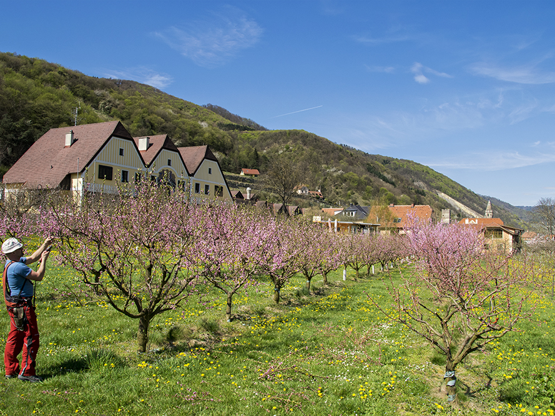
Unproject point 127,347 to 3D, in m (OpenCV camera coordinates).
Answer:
(-3.07, 2.87, 7.21)

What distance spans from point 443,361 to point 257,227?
23.8 feet

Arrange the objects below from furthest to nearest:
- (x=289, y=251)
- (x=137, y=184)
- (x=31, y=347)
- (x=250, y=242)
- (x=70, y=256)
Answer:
(x=289, y=251)
(x=250, y=242)
(x=137, y=184)
(x=70, y=256)
(x=31, y=347)

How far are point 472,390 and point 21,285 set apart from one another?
25.7 ft

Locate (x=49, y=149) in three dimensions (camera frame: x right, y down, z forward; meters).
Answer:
(-21.77, -5.58, 33.53)

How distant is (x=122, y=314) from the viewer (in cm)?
953

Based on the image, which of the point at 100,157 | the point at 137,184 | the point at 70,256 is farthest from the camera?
the point at 100,157

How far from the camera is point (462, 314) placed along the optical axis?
19.3ft

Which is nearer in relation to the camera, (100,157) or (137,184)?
(137,184)

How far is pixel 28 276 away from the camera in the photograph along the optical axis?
5.20m

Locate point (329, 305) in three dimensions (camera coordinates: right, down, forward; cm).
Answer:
(201, 380, 1359)

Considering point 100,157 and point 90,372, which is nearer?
point 90,372

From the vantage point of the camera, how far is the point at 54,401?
4.89 meters

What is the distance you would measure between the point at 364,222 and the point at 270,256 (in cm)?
5402

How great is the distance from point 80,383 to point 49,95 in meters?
70.4

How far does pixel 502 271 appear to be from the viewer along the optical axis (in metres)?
18.6

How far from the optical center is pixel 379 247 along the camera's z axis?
25.9 meters

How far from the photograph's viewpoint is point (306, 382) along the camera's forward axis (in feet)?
21.0

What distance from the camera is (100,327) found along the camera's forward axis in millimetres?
8222

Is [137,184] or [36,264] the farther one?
[36,264]

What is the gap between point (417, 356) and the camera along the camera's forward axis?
8.15 meters

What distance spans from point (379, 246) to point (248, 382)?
21.7m

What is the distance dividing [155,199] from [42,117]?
59.6 m
